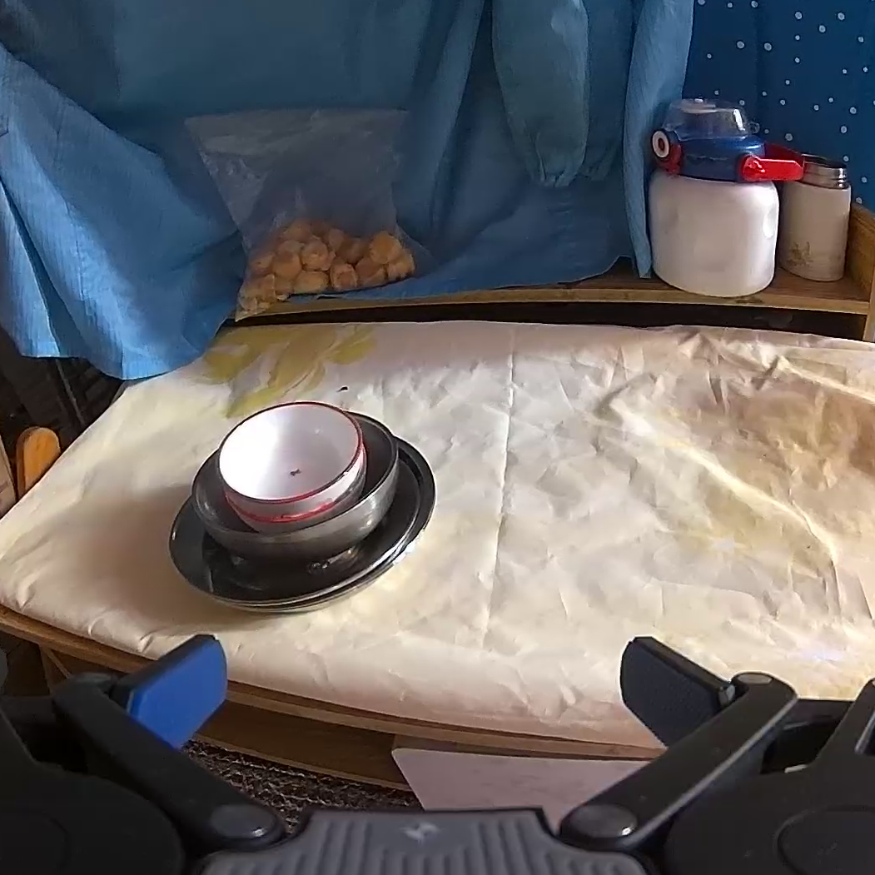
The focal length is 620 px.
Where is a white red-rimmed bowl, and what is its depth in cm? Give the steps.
Location: (292, 460)
Edges: (224, 485), (362, 442)
Size in pixels = sqrt((362 - 224)**2 + (485 - 442)**2) = 145 px
Real size ~ 8.4 cm
Distance from the camera = focal length * real size / size in pixels = 620 * 8.4 / 145 = 35.9 cm
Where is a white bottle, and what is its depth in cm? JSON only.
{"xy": [815, 205], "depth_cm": 41.5}
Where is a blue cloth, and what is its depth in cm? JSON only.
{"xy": [529, 47], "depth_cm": 38.6}
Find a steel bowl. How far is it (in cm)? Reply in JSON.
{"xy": [334, 536], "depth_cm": 33.3}
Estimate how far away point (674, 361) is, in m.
0.47
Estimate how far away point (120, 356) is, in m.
0.51
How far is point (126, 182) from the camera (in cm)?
48.7
